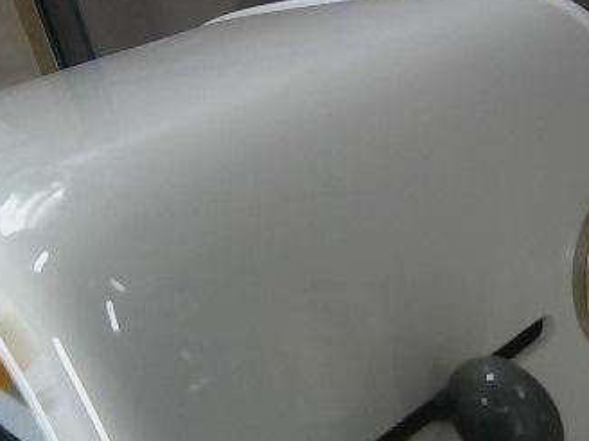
I want to know how far the knob located at 509,416 is from point 451,262. Answer in m. A rough figure will do.
The actual distance between the knob located at 509,416 and point 451,262 is close to 0.03 meters.
At what distance from the camera does the knob located at 509,416 appear, in m? A rough figure will do.
By my estimate, the knob located at 509,416 is 0.16 meters from the camera.
Is the camera more than 0.07 meters away from point 198,205?
yes
How far back from the lens is point 455,368, in m? A rough figure will do.
The camera is separated from point 455,368 by 0.16 meters.
What is the depth value of point 311,85, in m? A rough figure will do.
From the viewpoint of this photo, point 311,85 is 0.17 meters away.
